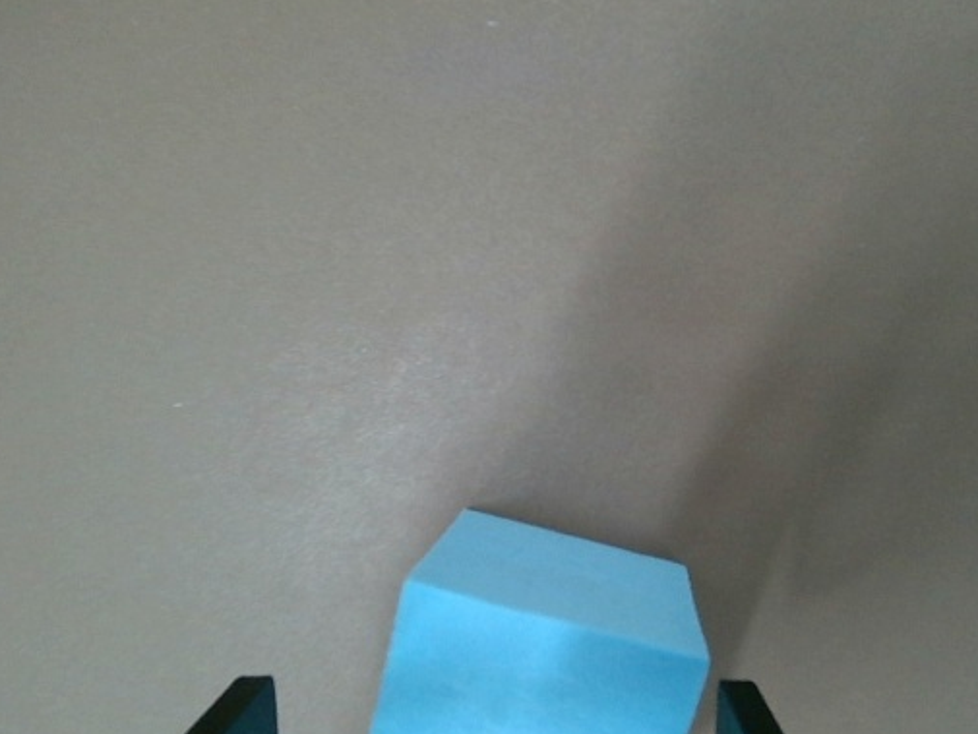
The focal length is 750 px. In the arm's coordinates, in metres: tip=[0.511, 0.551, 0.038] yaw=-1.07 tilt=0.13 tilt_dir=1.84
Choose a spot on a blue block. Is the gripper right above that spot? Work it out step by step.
Blue block: at (545, 671)
Spot straight below the gripper: (503, 694)
Gap right in the image: about 0.012 m
Gap up in the image: about 0.015 m
Image right, in the arm's axes = (cos(yaw), sin(yaw)) = (cos(-1.07), sin(-1.07)) = (0.480, -0.877)
Image up, in the arm's axes = (-sin(yaw), cos(yaw)) = (0.877, 0.480)
Move = gap right * image right + gap up * image up = 0.012 * (0.480, -0.877) + 0.015 * (0.877, 0.480) = (0.019, -0.003) m
Target = tip + move = (0.511, 0.551) + (0.019, -0.003) = (0.530, 0.548) m
Length of the move = sqrt(0.019^2 + (-0.003)^2) = 0.019 m
Lined up (within 0.02 m)? 0.019 < 0.02, so yes
